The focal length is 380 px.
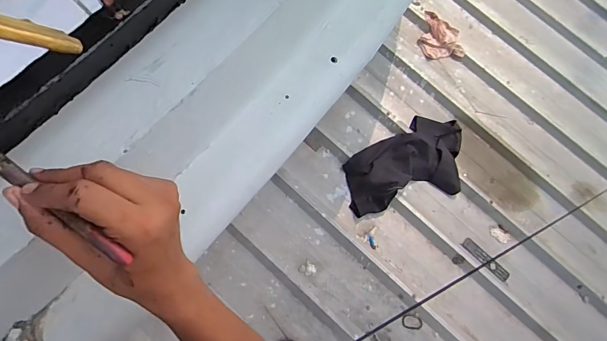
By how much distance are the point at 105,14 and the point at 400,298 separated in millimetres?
1345

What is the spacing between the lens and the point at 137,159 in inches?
14.56

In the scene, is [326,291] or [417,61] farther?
[417,61]

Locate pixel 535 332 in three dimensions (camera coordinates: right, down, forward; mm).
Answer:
(942, 655, 1547)

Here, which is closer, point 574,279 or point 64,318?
point 64,318

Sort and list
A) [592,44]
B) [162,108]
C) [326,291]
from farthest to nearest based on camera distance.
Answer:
[592,44], [326,291], [162,108]

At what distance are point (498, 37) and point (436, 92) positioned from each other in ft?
1.564

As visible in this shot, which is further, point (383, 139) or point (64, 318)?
point (383, 139)

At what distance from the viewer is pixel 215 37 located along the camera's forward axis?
15.62 inches

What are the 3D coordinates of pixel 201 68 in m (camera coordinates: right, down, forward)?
(-0.103, -0.103, 0.385)

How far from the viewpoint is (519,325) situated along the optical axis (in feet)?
4.957

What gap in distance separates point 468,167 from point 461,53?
1.744 ft

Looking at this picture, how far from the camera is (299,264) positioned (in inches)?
55.30

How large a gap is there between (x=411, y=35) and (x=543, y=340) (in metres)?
1.403

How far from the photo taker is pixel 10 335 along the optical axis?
1.287ft

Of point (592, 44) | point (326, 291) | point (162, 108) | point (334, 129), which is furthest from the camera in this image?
point (592, 44)

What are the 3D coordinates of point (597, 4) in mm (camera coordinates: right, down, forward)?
(1361, -768, 1770)

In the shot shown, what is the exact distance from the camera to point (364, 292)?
1415 millimetres

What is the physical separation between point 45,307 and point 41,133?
0.659 feet

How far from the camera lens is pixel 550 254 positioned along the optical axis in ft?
5.195

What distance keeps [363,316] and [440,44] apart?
1.225m

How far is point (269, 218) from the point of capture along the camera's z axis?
139.9cm

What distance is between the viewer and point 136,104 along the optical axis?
0.368m
